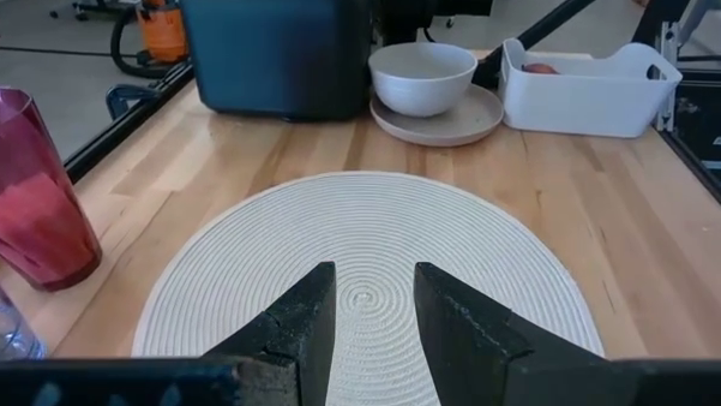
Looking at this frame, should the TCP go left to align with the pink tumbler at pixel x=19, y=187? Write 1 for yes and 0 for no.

1

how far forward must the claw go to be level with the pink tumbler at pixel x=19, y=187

Roughly 171 millimeters.

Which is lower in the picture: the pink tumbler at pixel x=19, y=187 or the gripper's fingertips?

The gripper's fingertips.

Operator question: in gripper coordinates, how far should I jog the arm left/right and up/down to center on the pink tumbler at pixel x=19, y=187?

Left 244 millimeters, down 25 millimeters.

